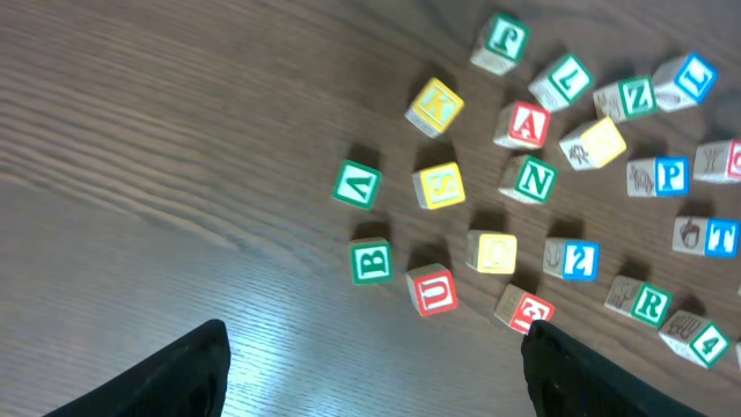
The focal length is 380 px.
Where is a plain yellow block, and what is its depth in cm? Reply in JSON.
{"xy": [603, 143], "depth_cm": 29.7}
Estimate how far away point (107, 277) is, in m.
0.292
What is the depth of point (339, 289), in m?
0.310
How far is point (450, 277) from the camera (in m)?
0.288
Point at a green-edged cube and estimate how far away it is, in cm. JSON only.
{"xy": [359, 178], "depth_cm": 27.8}
